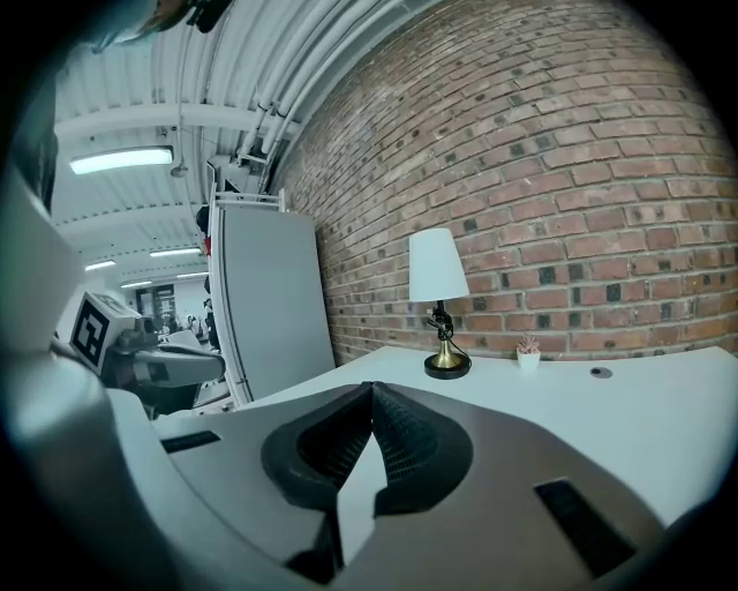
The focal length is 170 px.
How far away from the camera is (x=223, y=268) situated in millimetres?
636

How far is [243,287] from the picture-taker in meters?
0.703

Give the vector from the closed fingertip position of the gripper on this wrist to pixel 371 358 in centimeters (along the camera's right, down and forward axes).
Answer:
(0.8, 18.2, 54.0)

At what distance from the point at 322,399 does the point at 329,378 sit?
50.4 cm

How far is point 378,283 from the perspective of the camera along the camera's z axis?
29.69 inches

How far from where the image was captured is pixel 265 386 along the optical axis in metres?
0.728

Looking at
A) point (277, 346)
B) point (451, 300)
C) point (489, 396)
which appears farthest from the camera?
point (277, 346)

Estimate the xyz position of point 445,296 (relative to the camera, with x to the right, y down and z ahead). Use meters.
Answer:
(0.171, -0.002, 0.384)

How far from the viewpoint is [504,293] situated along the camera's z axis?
1.357ft

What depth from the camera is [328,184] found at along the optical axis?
37.19 inches

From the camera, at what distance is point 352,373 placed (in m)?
0.543

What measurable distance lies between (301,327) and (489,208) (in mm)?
951

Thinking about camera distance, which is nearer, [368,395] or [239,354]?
[368,395]

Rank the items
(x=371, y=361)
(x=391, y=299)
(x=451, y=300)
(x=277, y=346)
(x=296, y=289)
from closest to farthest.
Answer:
(x=451, y=300) → (x=371, y=361) → (x=391, y=299) → (x=277, y=346) → (x=296, y=289)

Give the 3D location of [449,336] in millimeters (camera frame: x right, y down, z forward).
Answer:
(209, 106, 441)

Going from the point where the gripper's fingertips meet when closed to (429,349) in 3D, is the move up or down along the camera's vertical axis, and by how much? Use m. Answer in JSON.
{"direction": "down", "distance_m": 0.139}

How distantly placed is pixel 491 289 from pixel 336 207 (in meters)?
0.866

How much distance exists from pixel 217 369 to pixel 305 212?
1.316 meters

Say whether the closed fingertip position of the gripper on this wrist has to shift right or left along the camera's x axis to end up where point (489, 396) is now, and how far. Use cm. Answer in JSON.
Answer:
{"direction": "right", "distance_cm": 25.7}

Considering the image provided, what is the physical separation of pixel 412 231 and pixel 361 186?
0.380 meters

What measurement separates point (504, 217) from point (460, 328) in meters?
0.353

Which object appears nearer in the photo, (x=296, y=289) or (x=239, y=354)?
(x=239, y=354)

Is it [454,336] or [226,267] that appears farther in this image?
[226,267]

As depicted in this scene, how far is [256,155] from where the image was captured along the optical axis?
1.361 m

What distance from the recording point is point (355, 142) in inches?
28.75

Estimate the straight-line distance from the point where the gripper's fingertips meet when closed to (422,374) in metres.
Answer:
0.420

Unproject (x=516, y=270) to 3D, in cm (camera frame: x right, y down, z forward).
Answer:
(38.4, -7.0, 38.4)
